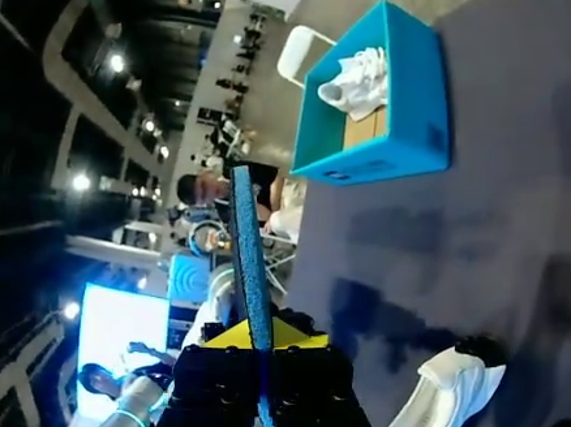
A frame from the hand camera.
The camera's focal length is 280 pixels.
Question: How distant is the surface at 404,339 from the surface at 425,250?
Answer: 0.156 meters.

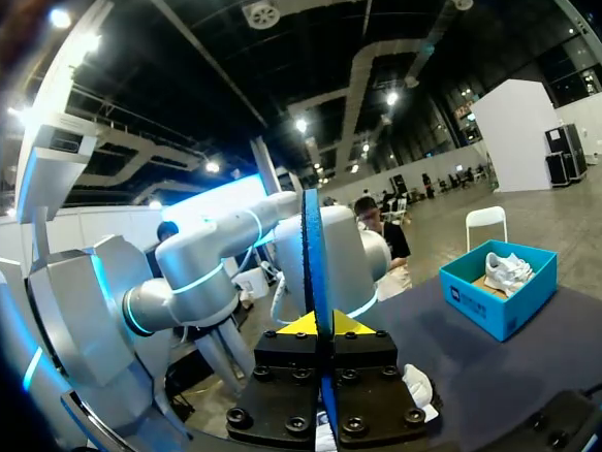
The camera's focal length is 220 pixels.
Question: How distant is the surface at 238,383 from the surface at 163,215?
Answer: 1.659 meters.

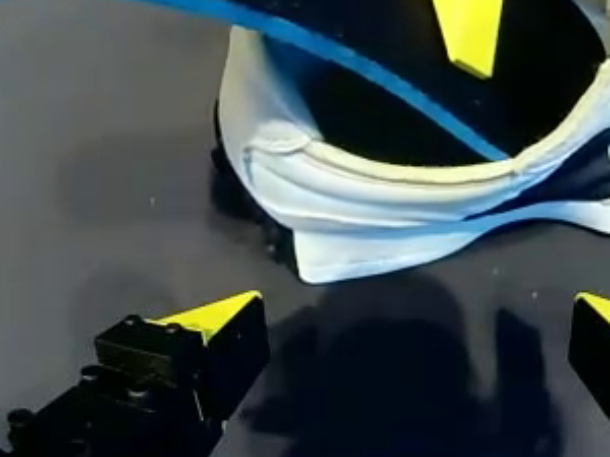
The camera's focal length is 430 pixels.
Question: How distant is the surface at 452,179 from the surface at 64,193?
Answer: 0.239 meters.

